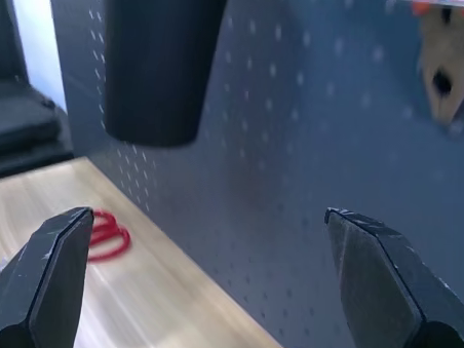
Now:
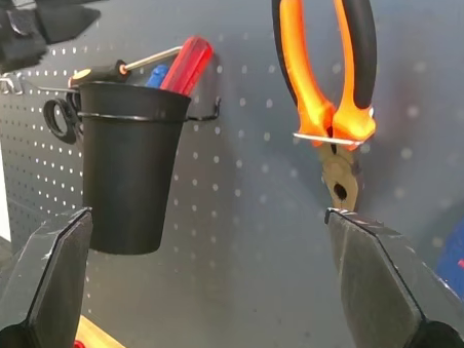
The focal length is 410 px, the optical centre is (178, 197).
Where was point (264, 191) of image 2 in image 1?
[334, 78]
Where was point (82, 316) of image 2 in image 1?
[132, 202]
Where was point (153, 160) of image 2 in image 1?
[187, 30]
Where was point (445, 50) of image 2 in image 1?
out of view
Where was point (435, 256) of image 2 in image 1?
out of view
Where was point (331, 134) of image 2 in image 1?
out of view
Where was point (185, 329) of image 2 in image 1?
[228, 230]
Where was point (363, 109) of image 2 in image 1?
out of view
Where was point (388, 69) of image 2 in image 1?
out of view
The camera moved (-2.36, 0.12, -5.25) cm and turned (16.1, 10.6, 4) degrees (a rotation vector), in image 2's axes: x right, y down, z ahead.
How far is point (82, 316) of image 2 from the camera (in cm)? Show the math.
Match in image 1: (132, 202)
Lens distortion: small
With the camera's turn undone = (132, 202) rotated by (-16.1, -10.6, -4) degrees = (53, 330)
Disparity in x = 53 − 82 = -29 px
Pixels from centre = 53 − 178 = -125 px
Depth = (focal length × move right − pixels from centre × move ahead) ÷ disparity = (410 × (-2.36) − (-125) × (-5.25)) ÷ (-29) = (-967.6 − 656.25) ÷ (-29) = -1623.85 ÷ (-29) = 56.0 cm
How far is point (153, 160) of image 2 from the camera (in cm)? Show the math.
Match in image 1: (187, 30)
Lens distortion: small
With the camera's turn undone = (187, 30) rotated by (-16.1, -10.6, -4) degrees = (105, 155)
Disparity in x = 105 − 153 = -48 px
Pixels from centre = 105 − 178 = -73 px
Depth = (focal length × move right − pixels from centre × move ahead) ÷ disparity = (410 × (-2.36) − (-73) × (-5.25)) ÷ (-48) = (-967.6 − 383.25) ÷ (-48) = -1350.85 ÷ (-48) = 28.1 cm
